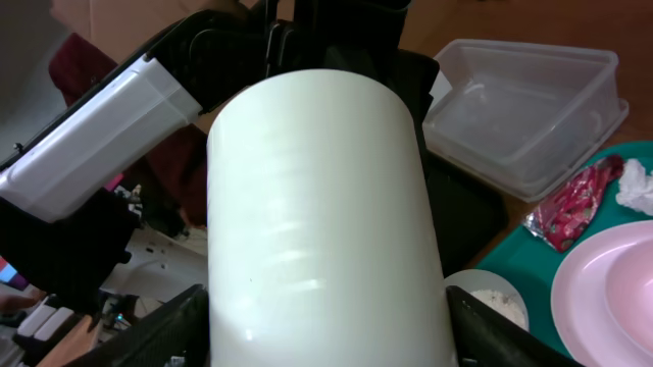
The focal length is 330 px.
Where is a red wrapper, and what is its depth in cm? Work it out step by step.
Pixel: (558, 220)
Endpoints: (541, 237), (621, 158)
Size in the image = √((621 - 541)² + (237 - 158)²) = 112 px
True size ≈ 12.8 cm
Distance = focal length · true size / size in the image = 330 · 12.8 / 112 = 37.7 cm
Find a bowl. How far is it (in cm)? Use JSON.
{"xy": [629, 280], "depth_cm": 31.4}
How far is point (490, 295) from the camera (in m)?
0.408
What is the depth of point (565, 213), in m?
0.400
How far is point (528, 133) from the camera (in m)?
0.523
